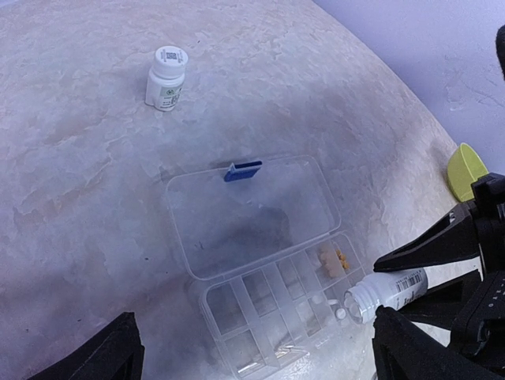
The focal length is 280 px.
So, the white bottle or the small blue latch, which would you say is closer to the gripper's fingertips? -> the small blue latch
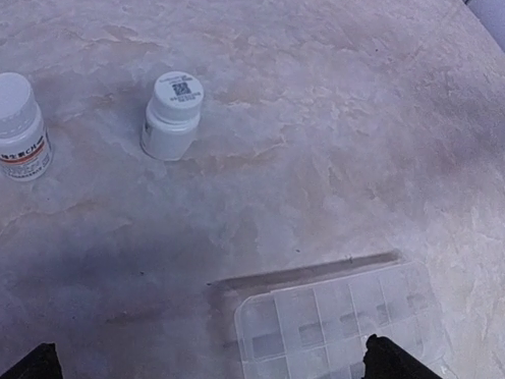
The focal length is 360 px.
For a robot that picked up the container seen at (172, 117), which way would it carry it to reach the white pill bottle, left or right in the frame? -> left
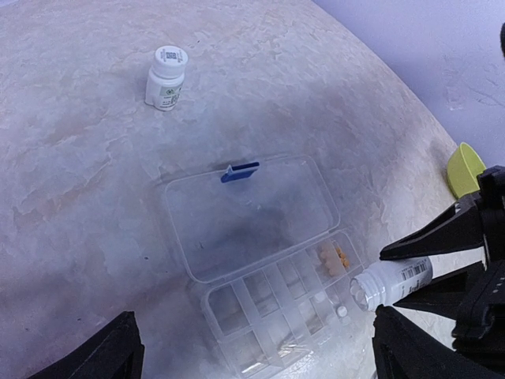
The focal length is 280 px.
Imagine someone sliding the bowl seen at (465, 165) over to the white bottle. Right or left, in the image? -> left
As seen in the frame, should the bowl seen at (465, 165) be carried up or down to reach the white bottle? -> up
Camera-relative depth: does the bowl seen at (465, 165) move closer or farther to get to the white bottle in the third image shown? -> closer
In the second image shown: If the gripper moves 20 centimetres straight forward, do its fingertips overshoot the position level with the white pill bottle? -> yes
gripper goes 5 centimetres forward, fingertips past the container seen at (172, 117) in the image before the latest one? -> no
